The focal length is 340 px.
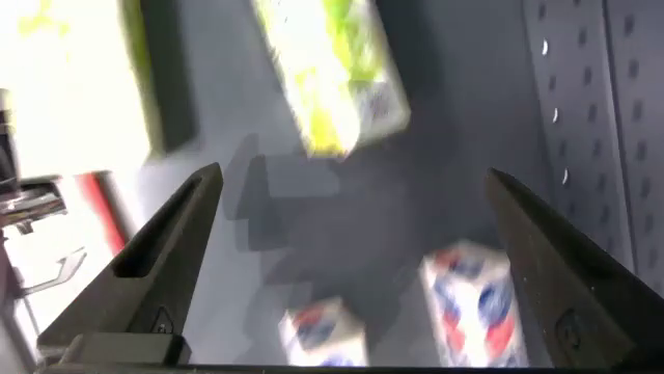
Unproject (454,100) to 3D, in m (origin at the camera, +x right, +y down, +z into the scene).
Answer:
(0.087, -0.061, 0.235)

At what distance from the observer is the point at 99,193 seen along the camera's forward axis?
17.7cm

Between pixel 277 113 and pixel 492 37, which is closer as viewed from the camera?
pixel 277 113

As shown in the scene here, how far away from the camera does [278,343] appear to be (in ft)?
0.71

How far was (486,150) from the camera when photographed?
0.814 feet

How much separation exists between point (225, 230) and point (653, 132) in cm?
26.2

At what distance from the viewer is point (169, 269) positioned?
3.28 inches

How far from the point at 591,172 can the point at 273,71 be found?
235 millimetres

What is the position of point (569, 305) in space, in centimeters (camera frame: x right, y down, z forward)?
(5.6, 2.8, 8.0)

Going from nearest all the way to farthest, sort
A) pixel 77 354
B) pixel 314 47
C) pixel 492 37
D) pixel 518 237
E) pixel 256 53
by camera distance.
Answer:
pixel 77 354
pixel 518 237
pixel 314 47
pixel 256 53
pixel 492 37

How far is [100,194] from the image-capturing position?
0.580ft

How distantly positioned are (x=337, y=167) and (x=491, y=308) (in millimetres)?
124

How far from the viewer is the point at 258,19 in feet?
0.61

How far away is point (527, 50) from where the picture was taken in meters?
0.25

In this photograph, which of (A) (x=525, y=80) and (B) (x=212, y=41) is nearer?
(B) (x=212, y=41)

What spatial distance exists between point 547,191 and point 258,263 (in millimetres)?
234

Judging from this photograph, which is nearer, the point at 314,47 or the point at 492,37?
the point at 314,47

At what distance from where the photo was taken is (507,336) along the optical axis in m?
0.21

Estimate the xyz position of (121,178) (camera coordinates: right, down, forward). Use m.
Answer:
(-0.108, -0.005, 0.177)

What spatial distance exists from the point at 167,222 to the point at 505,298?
0.20 metres

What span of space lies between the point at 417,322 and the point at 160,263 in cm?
21.0

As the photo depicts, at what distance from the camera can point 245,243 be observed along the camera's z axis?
0.20 metres

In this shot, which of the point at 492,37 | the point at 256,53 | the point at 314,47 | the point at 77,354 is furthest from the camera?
the point at 492,37
